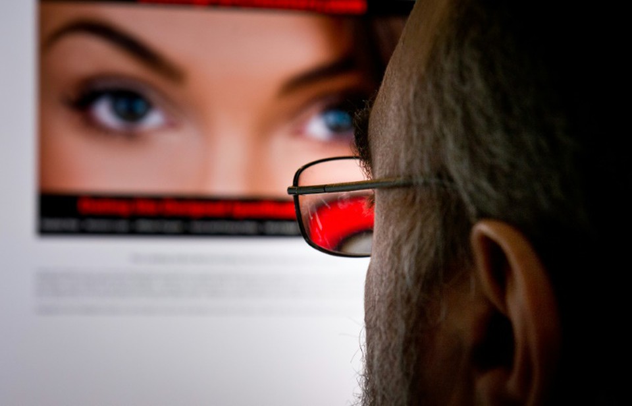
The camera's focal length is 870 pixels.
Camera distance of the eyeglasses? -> Approximately 32.7 cm
